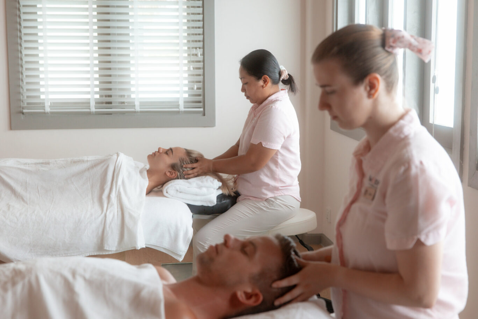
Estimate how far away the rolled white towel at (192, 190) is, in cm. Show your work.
Endpoints: (162, 191), (222, 191)
Real span ≈ 31.7 cm
Span in the image = 222 - 162 = 60 px
Focal length ≈ 440 px
Distance from the camera = focal length × real span / span in the image = 440 × 31.7 / 60 = 232.5 cm
